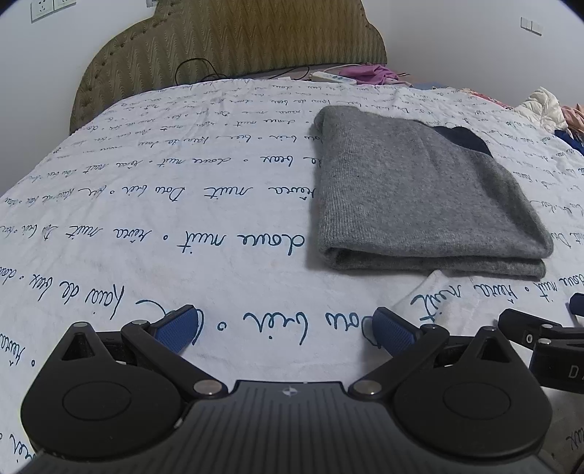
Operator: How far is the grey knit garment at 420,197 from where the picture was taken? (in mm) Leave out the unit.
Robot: 206
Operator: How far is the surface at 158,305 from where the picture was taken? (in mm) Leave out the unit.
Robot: 152
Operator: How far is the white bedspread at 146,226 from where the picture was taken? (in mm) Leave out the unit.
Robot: 207
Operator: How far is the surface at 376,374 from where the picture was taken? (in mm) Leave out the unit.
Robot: 64
